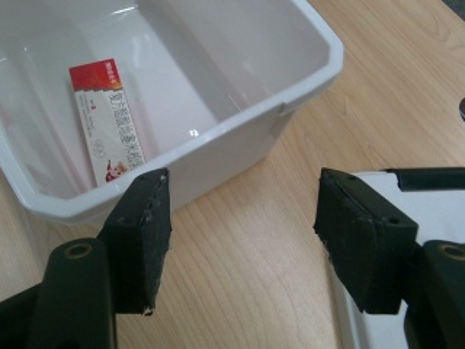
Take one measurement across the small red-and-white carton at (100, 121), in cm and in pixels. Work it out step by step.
Actual size ≈ 3.8 cm
Endpoints: (83, 126), (130, 114)
Apparent size = √((130 - 83)² + (126 - 114)²) = 49 px
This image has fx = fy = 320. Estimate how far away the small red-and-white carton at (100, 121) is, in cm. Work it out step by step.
Distance from the camera = focal length · actual size / apparent size = 320 · 3.8 / 49 = 24.8 cm
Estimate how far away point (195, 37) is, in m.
0.324
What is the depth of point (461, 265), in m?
0.062
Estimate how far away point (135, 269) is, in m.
0.073
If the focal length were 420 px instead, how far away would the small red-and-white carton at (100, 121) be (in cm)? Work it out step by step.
Distance from the camera = focal length · actual size / apparent size = 420 · 3.8 / 49 = 32.6 cm
